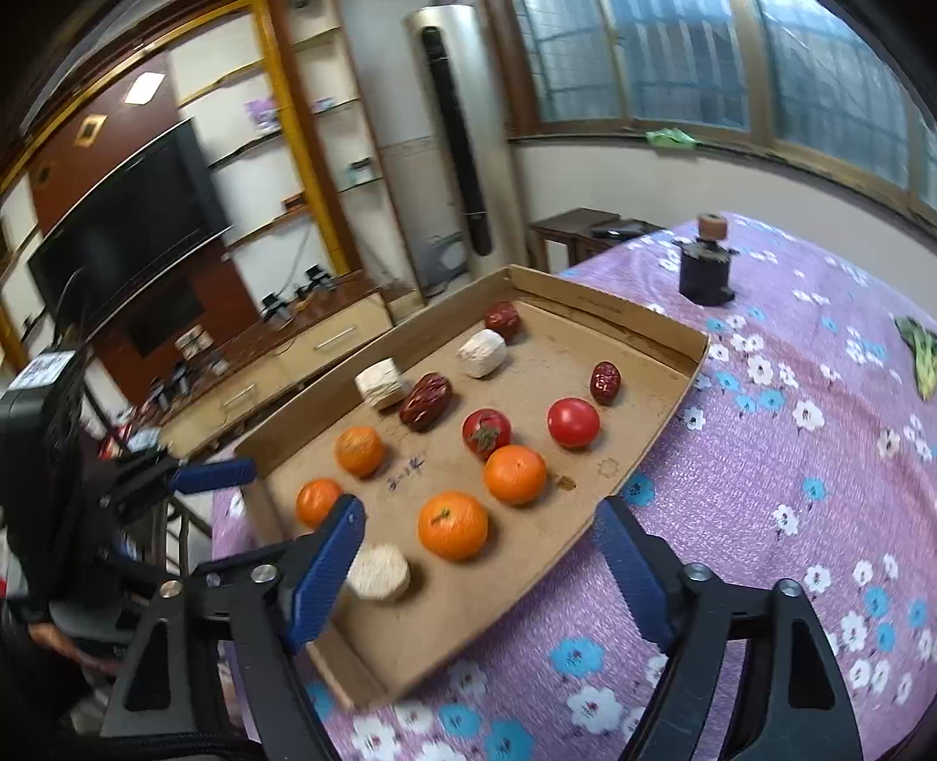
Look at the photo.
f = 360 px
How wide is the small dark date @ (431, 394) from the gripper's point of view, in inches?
1.0 inches

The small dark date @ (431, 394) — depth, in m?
0.241 meters

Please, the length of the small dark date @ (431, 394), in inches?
1.6 inches

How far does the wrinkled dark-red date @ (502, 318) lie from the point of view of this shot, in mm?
285 millimeters

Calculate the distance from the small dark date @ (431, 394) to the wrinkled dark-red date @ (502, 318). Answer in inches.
3.6 inches

